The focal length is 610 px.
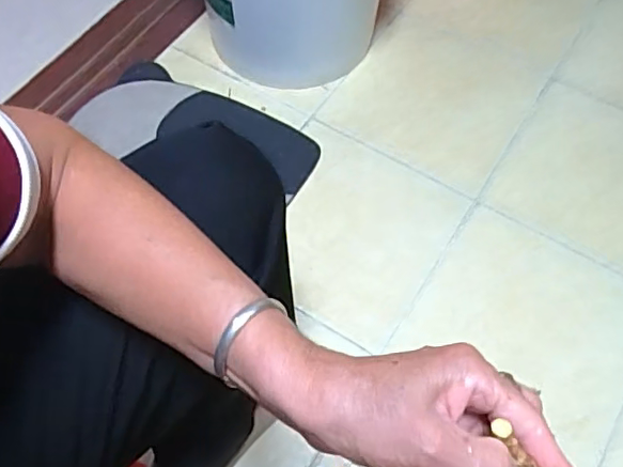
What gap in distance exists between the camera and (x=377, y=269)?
882mm

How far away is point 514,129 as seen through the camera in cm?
102.4

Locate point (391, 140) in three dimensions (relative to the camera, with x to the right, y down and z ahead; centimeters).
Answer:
(12.9, -15.0, 100.3)

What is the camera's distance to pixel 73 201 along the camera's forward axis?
1.123ft

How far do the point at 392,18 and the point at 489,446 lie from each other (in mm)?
976

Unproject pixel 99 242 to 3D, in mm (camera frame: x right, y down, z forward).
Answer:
(-117, 5, 337)

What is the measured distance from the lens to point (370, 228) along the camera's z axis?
0.92m

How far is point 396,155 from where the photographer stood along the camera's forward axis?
0.98 meters

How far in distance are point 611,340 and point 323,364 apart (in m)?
0.69

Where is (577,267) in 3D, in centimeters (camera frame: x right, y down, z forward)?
(38.7, 5.0, 89.9)

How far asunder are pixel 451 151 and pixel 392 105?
0.13 meters

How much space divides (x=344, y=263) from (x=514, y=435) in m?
0.60

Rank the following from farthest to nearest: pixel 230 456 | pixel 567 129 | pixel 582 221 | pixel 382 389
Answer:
pixel 567 129 → pixel 582 221 → pixel 230 456 → pixel 382 389

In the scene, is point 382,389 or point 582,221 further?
point 582,221

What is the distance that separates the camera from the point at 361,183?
0.96 meters

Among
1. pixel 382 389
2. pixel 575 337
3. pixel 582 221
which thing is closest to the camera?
pixel 382 389

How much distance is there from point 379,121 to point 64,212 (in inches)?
29.34

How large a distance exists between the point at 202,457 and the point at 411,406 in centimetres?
52.9

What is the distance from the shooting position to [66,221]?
0.34 meters

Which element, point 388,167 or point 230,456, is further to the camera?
point 388,167

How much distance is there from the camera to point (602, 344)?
846mm

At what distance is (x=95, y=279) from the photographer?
1.130 feet

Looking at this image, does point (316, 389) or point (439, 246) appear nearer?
point (316, 389)
